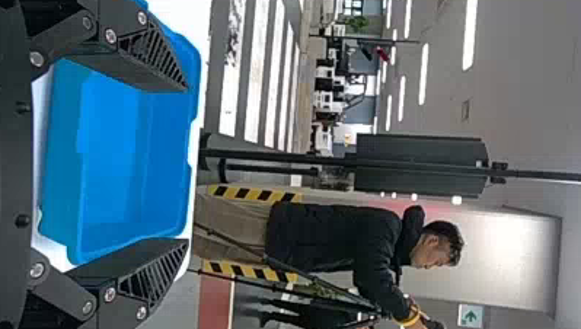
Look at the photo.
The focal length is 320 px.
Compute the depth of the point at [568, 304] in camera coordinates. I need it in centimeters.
It's 209.8 cm away.
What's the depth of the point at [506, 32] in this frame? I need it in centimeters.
322.6 cm.
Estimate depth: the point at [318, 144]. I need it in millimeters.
Around 7101 mm.
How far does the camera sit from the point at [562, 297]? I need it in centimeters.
Roughly 215.2 cm from the viewpoint.
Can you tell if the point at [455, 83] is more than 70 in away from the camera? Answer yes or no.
yes
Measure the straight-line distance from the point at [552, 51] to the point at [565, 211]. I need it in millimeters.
Just about 1323 mm.
